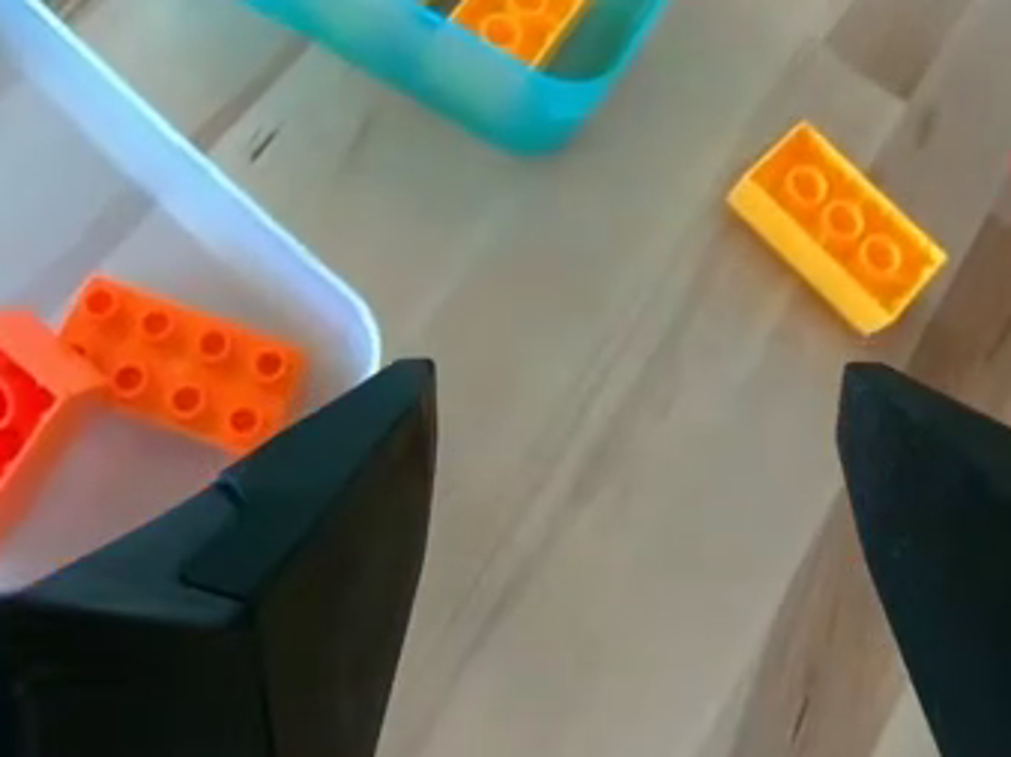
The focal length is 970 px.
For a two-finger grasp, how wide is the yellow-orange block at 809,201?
3.6 cm
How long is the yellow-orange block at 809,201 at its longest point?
6.5 cm
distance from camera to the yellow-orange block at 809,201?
31.0 cm
